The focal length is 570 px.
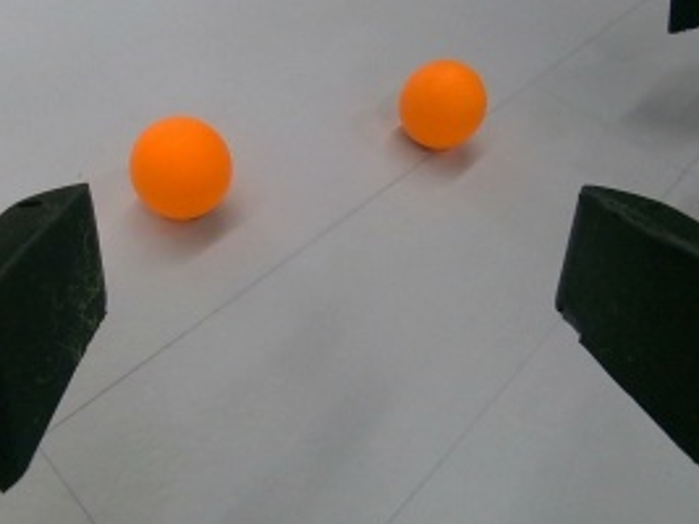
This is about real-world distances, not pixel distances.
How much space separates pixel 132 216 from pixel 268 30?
15.8 cm

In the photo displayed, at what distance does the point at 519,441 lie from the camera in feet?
0.65

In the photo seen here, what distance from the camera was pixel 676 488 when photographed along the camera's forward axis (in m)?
0.20

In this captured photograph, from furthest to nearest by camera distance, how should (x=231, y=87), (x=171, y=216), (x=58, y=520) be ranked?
1. (x=231, y=87)
2. (x=171, y=216)
3. (x=58, y=520)

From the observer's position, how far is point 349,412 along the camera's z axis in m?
0.19

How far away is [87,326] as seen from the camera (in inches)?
3.56

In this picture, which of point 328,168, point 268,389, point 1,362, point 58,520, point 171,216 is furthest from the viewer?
point 328,168

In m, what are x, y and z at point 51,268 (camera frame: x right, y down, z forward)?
(-0.043, 0.001, 0.078)

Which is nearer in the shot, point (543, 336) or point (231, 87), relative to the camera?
point (543, 336)

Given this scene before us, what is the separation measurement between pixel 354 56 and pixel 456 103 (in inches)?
3.71

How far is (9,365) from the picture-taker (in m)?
0.07

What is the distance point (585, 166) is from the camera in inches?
11.65

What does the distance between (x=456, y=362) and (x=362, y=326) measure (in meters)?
0.04

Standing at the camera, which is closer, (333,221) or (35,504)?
(35,504)

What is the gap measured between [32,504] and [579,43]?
0.38 m

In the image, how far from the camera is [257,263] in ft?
0.73

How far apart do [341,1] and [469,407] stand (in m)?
0.27

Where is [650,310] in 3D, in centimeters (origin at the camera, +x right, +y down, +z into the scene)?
(4.2, 0.7, 8.3)

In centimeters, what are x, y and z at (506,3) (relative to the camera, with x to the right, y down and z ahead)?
(10.4, -17.2, 39.0)

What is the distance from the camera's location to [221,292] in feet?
0.70

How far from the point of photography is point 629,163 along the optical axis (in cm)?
30.4

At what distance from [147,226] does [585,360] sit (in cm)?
17.8

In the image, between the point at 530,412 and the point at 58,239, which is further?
the point at 530,412
